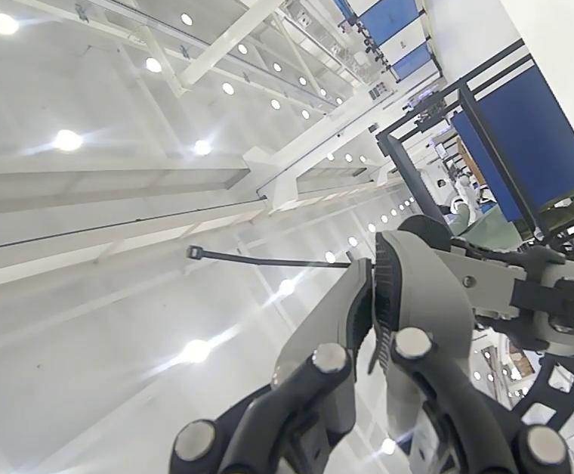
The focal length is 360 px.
What's the z-distance of the point at <451, 306> from the camera, in m? Format: JSON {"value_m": 0.09}
From where this photo was taken, how far away is the point at <87, 215>, in m? Format: JSON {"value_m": 4.10}
Which is closer to where the photo was taken from, the point at <106, 37> or the point at <124, 401>? Format: JSON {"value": "point at <124, 401>"}
Looking at this photo, what's the depth of the point at <118, 454>, in m? Format: JSON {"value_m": 3.51}
Is it the point at <70, 168> or the point at <192, 13> that's closer to the camera? Format: JSON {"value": "point at <70, 168>"}
I want to know how far the point at <451, 306> is from the point at <106, 37>. [m] Format: JSON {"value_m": 5.48}
